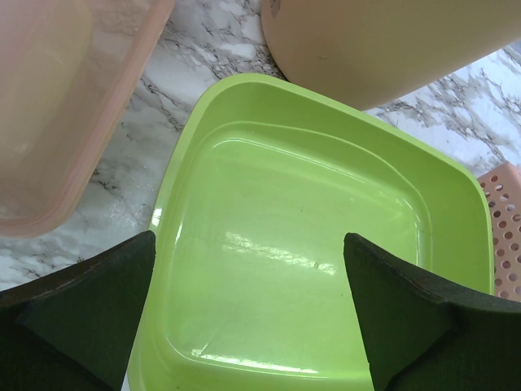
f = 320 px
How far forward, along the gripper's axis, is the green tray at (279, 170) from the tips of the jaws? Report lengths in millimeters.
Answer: About 164 millimeters
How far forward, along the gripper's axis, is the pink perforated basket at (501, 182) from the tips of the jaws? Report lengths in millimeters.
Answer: About 181 millimeters
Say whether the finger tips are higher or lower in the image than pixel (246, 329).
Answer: Higher
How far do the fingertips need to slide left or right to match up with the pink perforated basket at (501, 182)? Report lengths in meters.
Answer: Right 0.298 meters
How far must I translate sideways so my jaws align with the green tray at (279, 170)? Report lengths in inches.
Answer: Right 1.0 inches
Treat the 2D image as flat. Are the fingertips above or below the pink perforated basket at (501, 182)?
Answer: Below
